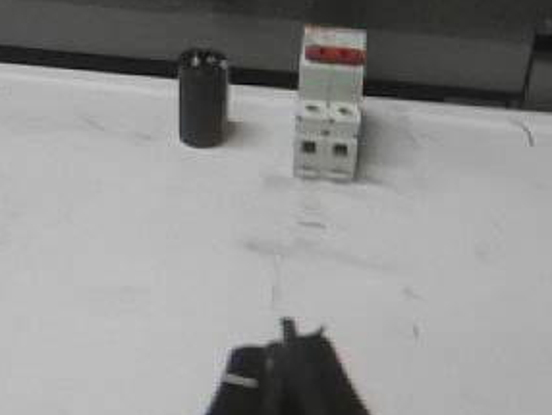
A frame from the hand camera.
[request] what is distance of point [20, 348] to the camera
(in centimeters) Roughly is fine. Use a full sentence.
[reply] From where the picture was taken, point [20, 348] is about 43 cm away.
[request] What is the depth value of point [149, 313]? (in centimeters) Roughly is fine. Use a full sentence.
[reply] Along the camera's viewing axis, point [149, 313] is 45 cm out.
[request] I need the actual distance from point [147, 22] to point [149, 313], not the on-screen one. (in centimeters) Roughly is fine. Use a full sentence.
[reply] The direct distance between point [147, 22] and point [149, 313] works out to 23 cm.
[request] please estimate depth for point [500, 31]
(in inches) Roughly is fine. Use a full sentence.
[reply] The camera sees point [500, 31] at a depth of 23 in.
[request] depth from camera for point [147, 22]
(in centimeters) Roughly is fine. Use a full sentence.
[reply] The z-distance from the camera to point [147, 22] is 60 cm.
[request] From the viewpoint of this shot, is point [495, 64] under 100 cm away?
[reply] yes
